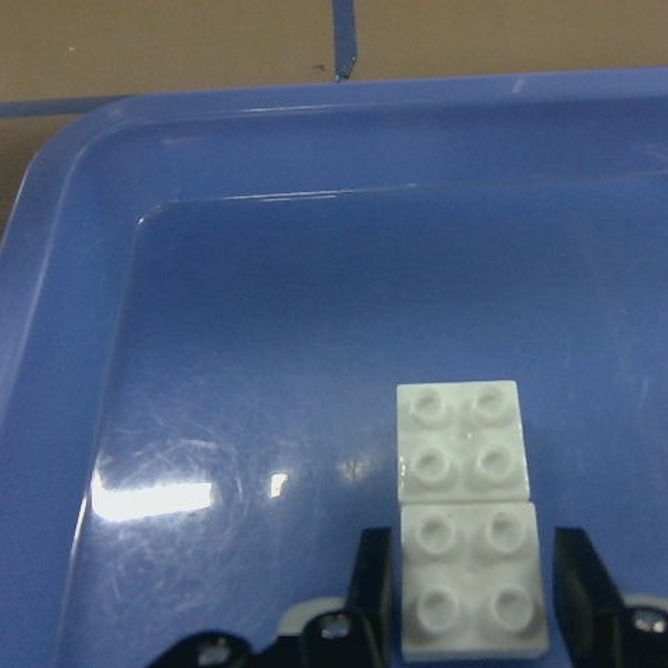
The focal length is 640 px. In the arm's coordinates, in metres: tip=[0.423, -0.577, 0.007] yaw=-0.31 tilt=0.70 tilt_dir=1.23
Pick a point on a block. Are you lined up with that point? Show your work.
Block: pixel (461, 446)
Spot straight below the gripper: (475, 571)
Error right in the picture ~ -0.003 m
Error up in the picture ~ 0.026 m
Picture right, in the arm's axes = (cos(yaw), sin(yaw)) = (cos(-0.31), sin(-0.31)) = (0.952, -0.305)
Picture up, in the arm's axes = (-sin(yaw), cos(yaw)) = (0.305, 0.952)
Move = error right * picture right + error up * picture up = -0.003 * (0.952, -0.305) + 0.026 * (0.305, 0.952) = (0.005, 0.026) m
Goal = tip + move = (0.423, -0.577) + (0.005, 0.026) = (0.428, -0.551) m
Distance to move = sqrt(0.005**2 + 0.026**2) = 0.026 m
Lined up (within 0.02 m)? 0.026 >= 0.02, so no
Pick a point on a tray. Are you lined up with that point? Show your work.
Tray: pixel (230, 267)
Spot straight below the gripper: (475, 571)
Error right in the picture ~ -0.077 m
Error up in the picture ~ 0.100 m
Picture right, in the arm's axes = (cos(yaw), sin(yaw)) = (cos(-0.31), sin(-0.31)) = (0.952, -0.305)
Picture up, in the arm's axes = (-sin(yaw), cos(yaw)) = (0.305, 0.952)
Move = error right * picture right + error up * picture up = -0.077 * (0.952, -0.305) + 0.100 * (0.305, 0.952) = (-0.043, 0.119) m
Goal = tip + move = (0.423, -0.577) + (-0.043, 0.119) = (0.380, -0.458) m
Distance to move = sqrt((-0.043)**2 + 0.119**2) = 0.127 m
Lined up (within 0.02 m)? 0.127 >= 0.02, so no
